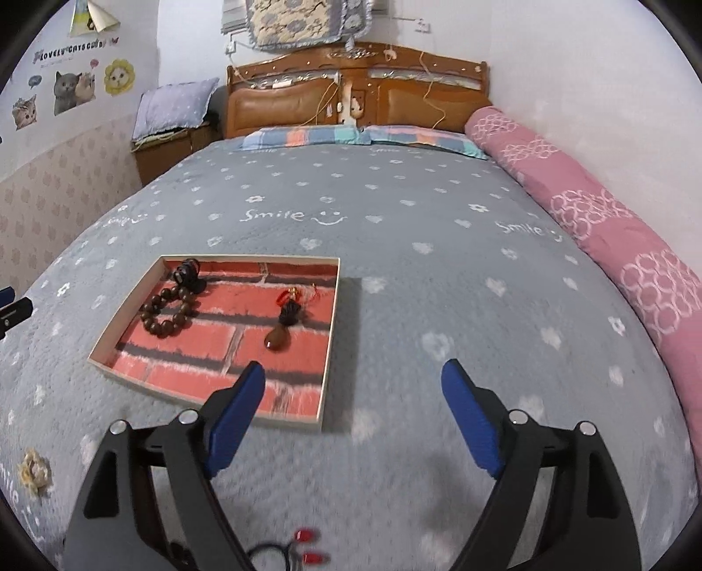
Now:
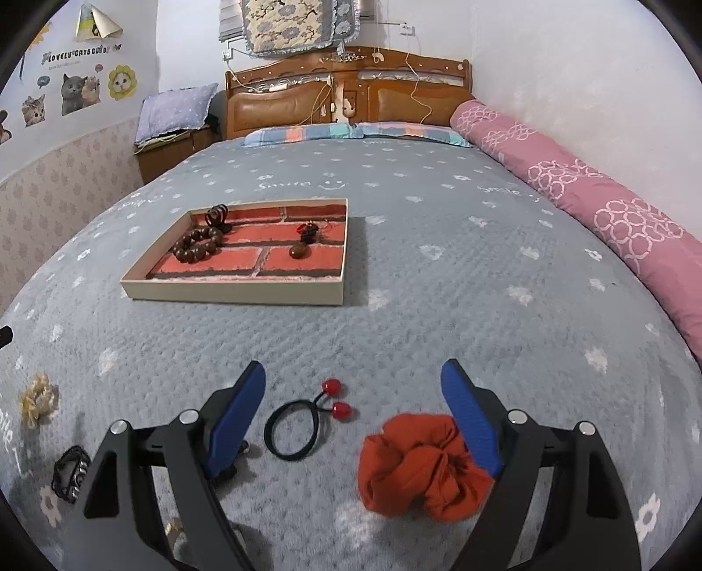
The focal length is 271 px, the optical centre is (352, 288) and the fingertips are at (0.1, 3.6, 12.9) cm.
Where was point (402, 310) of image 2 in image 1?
[390, 445]
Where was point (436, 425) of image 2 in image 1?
out of view
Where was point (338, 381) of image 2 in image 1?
[310, 531]
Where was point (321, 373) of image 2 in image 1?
[294, 517]
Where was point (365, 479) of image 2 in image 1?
out of view
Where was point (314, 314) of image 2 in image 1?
[288, 441]
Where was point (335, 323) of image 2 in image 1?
[311, 458]
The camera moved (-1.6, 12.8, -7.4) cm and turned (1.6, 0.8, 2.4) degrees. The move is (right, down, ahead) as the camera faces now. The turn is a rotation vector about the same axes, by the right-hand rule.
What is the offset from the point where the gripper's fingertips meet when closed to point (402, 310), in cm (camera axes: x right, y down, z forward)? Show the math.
Match in image 1: (390, 445)
Lens distortion: too large to triangulate
Estimated depth ≈ 29.4 cm
Right of the camera ≈ 5.6 cm
Down from the camera ≈ 2.4 cm
Offset = (right, down, depth) - fingertips = (5.6, 2.4, 29.4) - (0.1, 3.6, 12.9) = (5.5, -1.2, 16.5) cm
Between the fingers? no
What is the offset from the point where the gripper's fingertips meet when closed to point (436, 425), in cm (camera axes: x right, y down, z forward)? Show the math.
Match in image 1: out of view, so can't triangulate
Estimated depth ≈ 16.2 cm
Right of the camera ≈ 5.8 cm
Down from the camera ≈ 9.4 cm
Offset = (right, down, depth) - fingertips = (5.8, 9.4, 16.2) - (0.1, 3.6, 12.9) = (5.7, 5.8, 3.3) cm
Between the fingers? no
